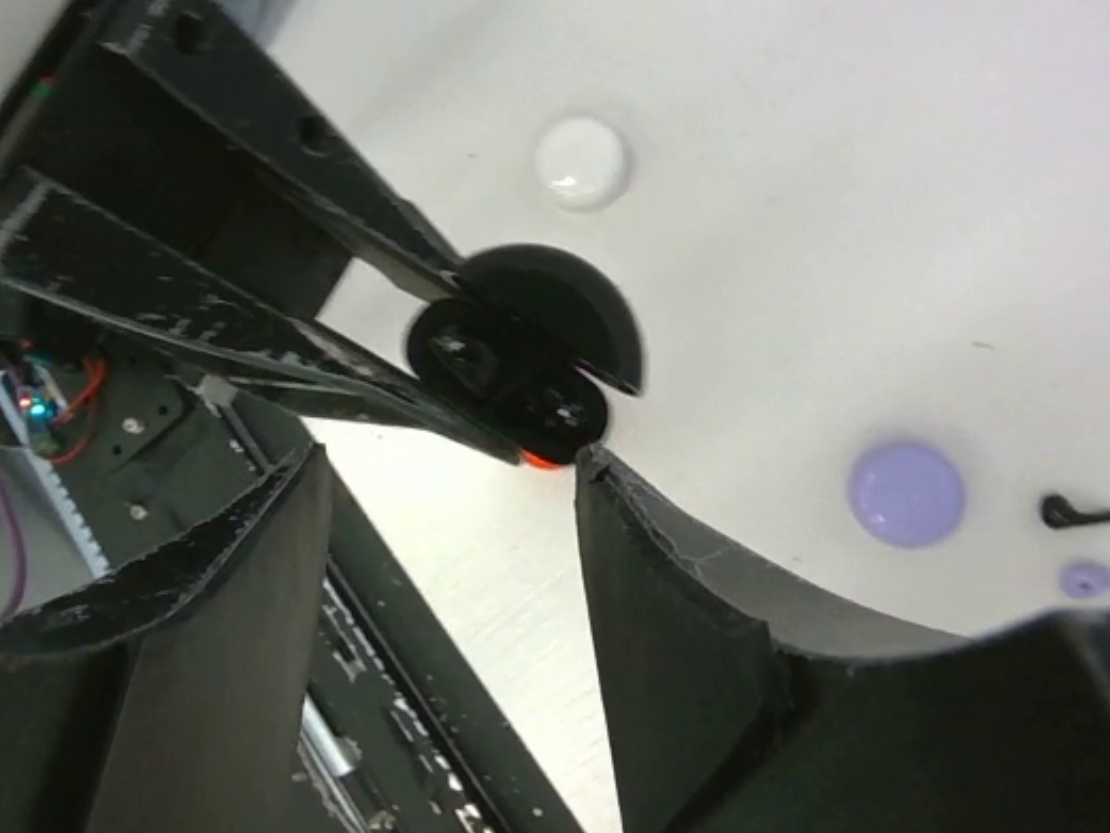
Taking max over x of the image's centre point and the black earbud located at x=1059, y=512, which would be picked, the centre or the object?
The object.
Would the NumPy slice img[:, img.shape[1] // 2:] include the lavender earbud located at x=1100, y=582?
Yes.
